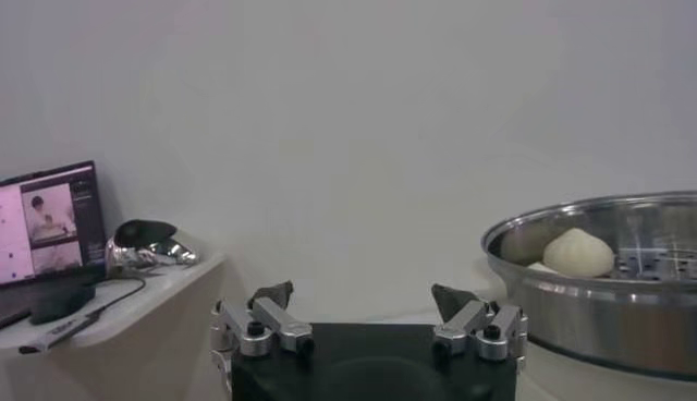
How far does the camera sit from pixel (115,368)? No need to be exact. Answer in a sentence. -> The z-distance from the camera to pixel (115,368) is 82 cm.
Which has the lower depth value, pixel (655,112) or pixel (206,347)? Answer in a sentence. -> Comparing pixel (655,112) and pixel (206,347), the smaller distance from the camera belongs to pixel (655,112).
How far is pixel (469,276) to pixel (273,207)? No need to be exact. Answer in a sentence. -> The actual distance between pixel (469,276) and pixel (273,207) is close to 42 cm.
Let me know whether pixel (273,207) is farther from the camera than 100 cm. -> No.
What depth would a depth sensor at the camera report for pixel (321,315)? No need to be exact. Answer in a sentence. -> The camera depth at pixel (321,315) is 77 cm.
